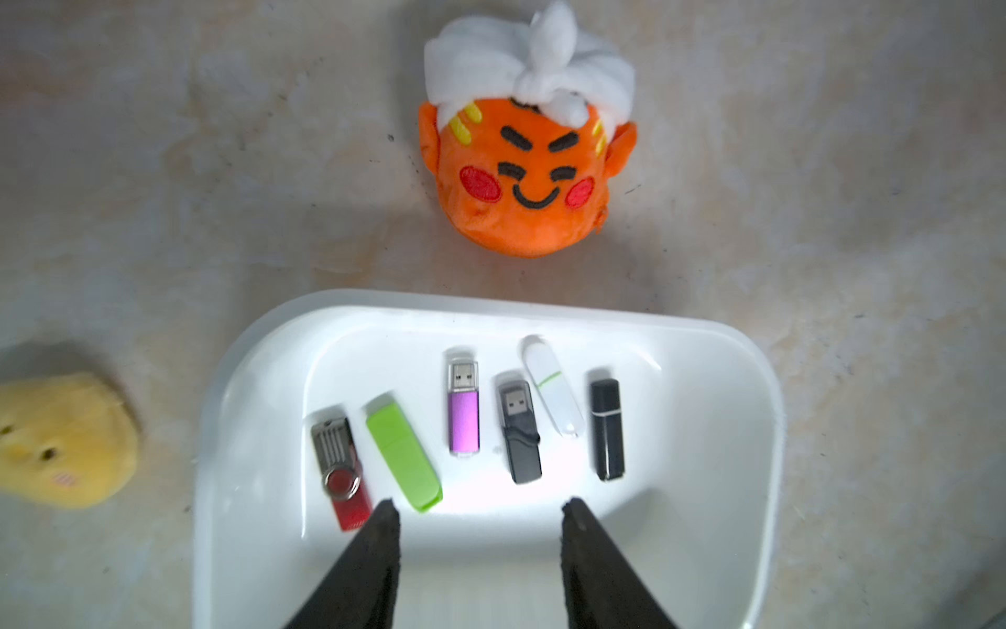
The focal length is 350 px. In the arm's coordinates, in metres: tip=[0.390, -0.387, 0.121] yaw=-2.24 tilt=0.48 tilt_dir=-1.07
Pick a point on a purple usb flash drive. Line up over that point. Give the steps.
Purple usb flash drive: pixel (462, 394)
Where the gripper would land: (460, 412)
Offset right in the image ≈ 0.002 m
Offset up in the image ≈ 0.008 m
Image right, in the arm's axes = (cos(yaw), sin(yaw)) = (cos(-2.24), sin(-2.24)) = (-0.620, -0.784)
Image up, in the arm's axes = (-sin(yaw), cos(yaw)) = (0.784, -0.620)
Move = offset right × image right + offset up × image up = 0.002 × (-0.620, -0.784) + 0.008 × (0.784, -0.620) = (0.005, -0.007) m
Target = tip + move = (0.390, -0.387) + (0.005, -0.007) = (0.395, -0.394) m
Length of the move = √(0.005² + (-0.007)²) = 0.009 m
Already lined up (within 0.02 m)? 0.009 < 0.02, so yes
